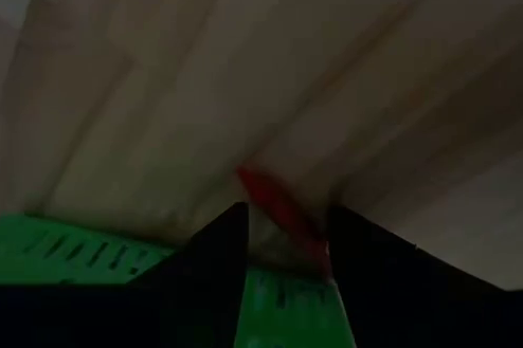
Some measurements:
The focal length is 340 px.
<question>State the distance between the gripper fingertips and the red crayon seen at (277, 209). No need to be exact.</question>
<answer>1 cm</answer>
